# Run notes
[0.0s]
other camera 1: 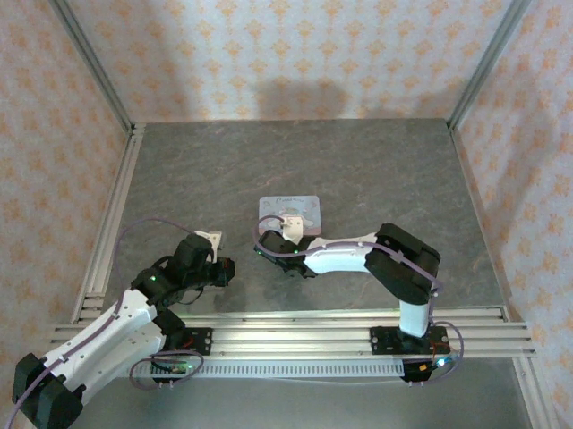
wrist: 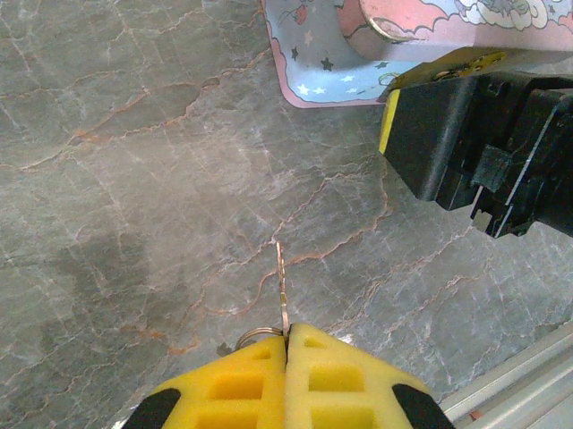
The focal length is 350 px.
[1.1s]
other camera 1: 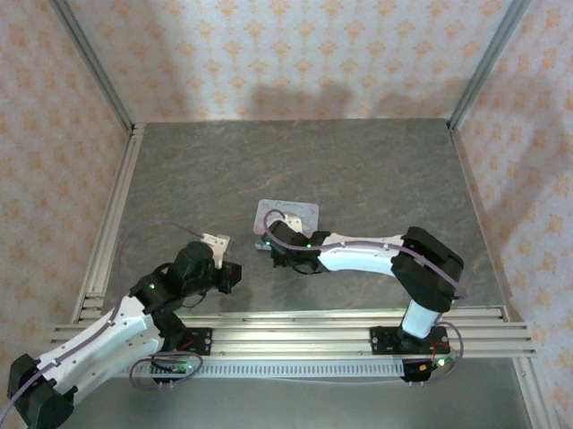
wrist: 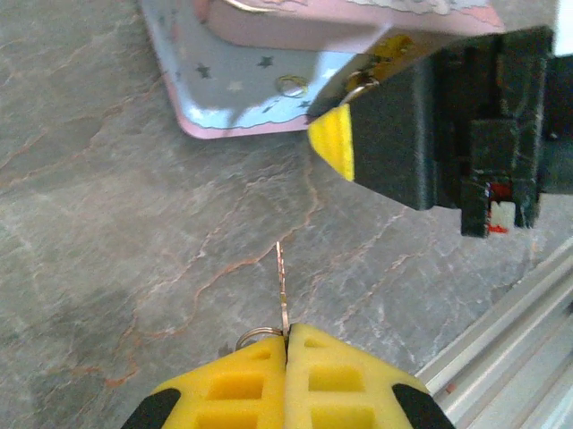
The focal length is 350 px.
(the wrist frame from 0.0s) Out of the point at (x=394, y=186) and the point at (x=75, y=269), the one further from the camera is the point at (x=394, y=186).
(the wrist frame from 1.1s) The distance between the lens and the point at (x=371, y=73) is 16.7 centimeters.
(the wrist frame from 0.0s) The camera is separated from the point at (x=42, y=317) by 13.8 centimeters.
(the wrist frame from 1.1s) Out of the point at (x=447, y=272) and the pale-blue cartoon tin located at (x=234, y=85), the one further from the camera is the point at (x=447, y=272).
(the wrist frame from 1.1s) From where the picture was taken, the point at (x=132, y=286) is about 16.6 centimeters away.
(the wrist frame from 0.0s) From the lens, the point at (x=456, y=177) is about 15.8 centimeters away.
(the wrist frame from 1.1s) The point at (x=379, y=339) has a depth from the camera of 22.0 centimeters.
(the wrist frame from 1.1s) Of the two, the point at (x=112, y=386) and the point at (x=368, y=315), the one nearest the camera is the point at (x=112, y=386).
